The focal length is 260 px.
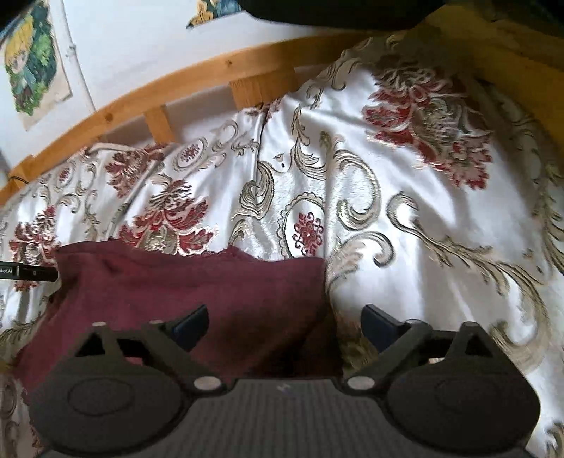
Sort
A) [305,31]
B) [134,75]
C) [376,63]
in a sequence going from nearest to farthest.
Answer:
[376,63] → [305,31] → [134,75]

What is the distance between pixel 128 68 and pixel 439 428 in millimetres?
677

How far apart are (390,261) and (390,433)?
0.528ft

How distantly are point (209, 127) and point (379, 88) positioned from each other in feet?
1.169

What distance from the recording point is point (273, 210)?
27.4 centimetres

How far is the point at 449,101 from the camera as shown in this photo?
21.1 centimetres

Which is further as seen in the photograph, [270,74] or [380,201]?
[270,74]

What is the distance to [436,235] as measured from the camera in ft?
0.609

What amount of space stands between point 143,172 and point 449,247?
0.483 meters

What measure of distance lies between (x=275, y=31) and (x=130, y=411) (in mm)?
561

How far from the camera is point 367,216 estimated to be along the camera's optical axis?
0.216 m

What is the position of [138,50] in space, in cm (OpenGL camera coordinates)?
(-31.7, 41.8, -37.9)

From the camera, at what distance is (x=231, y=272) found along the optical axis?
0.243m

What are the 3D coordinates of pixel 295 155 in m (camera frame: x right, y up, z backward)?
(0.012, 0.103, -0.291)

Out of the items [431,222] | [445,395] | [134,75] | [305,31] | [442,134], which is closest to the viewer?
[445,395]

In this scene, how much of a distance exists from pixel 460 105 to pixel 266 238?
25.9 cm

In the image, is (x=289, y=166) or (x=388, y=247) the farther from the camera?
(x=289, y=166)

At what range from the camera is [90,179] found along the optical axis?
1.413 feet

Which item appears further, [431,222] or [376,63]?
[376,63]

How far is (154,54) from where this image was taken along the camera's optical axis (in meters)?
0.392

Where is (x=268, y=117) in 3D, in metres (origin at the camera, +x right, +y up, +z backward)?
(-0.024, 0.185, -0.348)

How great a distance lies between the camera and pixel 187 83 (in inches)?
15.57

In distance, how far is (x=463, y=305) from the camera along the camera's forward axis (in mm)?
146
